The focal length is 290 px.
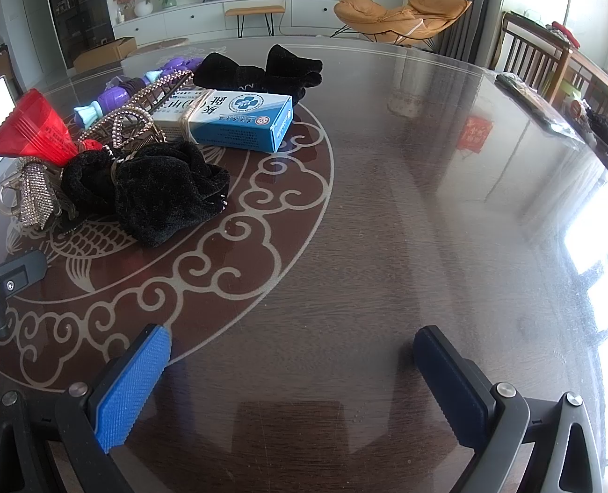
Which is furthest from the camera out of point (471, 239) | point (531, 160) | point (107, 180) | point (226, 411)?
point (531, 160)

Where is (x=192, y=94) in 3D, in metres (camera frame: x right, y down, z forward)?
(-0.082, -0.115, 0.183)

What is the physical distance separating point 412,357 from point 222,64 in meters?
0.235

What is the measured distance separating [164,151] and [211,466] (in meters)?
0.148

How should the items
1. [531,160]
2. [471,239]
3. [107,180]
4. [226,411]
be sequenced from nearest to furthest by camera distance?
1. [226,411]
2. [107,180]
3. [471,239]
4. [531,160]

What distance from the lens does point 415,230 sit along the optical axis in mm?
148

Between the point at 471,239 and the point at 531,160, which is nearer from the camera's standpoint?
the point at 471,239

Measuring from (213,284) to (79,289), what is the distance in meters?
0.078

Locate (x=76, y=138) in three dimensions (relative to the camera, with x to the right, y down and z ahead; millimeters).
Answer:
(-225, -108, 204)

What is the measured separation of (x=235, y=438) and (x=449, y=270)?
0.125 m

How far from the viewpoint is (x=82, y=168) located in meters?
0.115

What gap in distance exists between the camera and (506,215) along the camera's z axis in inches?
6.33

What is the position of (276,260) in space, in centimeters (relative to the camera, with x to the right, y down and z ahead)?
(-1.3, 0.7, 13.4)

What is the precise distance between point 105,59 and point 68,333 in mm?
2964

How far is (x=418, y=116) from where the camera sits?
229mm

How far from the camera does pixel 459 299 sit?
12.5 centimetres

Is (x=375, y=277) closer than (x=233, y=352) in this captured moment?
No

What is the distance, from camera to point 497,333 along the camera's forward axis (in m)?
0.114

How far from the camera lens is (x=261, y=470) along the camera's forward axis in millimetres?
80

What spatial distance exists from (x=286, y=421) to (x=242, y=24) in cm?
276.4

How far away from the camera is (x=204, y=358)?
0.105m

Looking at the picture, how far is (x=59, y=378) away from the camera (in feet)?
0.289

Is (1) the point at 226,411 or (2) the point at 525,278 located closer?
(1) the point at 226,411
